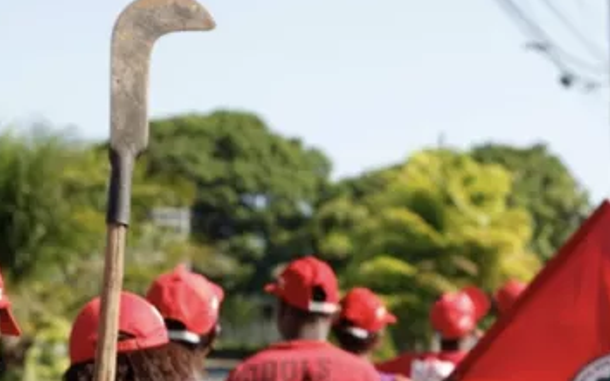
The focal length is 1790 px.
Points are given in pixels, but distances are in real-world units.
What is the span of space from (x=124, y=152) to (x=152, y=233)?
820 inches

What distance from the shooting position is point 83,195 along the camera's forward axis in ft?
73.9

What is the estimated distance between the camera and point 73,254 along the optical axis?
891 inches

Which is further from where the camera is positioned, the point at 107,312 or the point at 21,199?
the point at 21,199

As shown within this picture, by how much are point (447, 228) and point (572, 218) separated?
31.5 m

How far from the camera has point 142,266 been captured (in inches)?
931

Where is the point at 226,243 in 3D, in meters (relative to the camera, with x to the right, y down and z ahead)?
(-3.16, 2.16, 72.26)

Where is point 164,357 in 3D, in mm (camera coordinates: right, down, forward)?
(-339, 404, 4320)

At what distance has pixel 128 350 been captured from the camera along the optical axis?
168 inches

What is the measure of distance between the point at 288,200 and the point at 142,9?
70107 mm

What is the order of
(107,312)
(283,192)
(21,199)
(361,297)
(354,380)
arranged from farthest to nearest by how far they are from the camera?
1. (283,192)
2. (21,199)
3. (361,297)
4. (354,380)
5. (107,312)

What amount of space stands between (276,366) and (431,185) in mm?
34392

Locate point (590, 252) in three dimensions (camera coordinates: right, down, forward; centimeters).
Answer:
(124, 27, 782)

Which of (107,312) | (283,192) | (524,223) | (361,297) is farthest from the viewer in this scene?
(283,192)

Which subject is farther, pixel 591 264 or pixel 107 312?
pixel 591 264

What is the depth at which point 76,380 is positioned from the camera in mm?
4282

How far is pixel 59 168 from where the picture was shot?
22.0 metres

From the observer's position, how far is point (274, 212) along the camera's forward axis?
73235 millimetres

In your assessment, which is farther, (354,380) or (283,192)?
(283,192)

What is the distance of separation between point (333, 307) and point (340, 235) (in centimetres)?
6274

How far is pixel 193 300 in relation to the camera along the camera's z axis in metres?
5.08

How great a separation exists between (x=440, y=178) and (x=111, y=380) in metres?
36.9

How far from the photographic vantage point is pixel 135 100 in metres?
3.66
